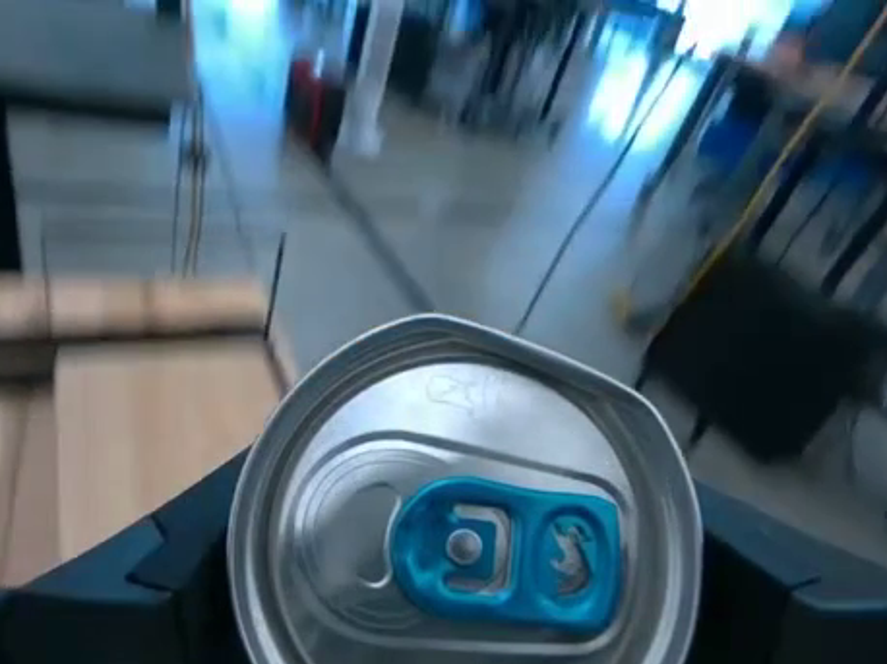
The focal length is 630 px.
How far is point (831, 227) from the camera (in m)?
3.233
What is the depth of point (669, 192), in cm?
435.7
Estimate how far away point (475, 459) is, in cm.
7.3
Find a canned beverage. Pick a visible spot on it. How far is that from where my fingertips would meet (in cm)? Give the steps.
Where the fingertips would meet: pixel (443, 458), depth ≈ 10.9 cm
Canned beverage: pixel (467, 529), depth ≈ 7.0 cm
Forward = object depth - fingertip depth = 7.0 - 10.9 = -3.9 cm
Right of the fingertips ≈ -0.1 cm
Down from the fingertips ≈ 0.1 cm
Distance = √(forward² + right² + down²) = √((-3.9)² + (-0.1)² + 0.1²) = 3.9 cm
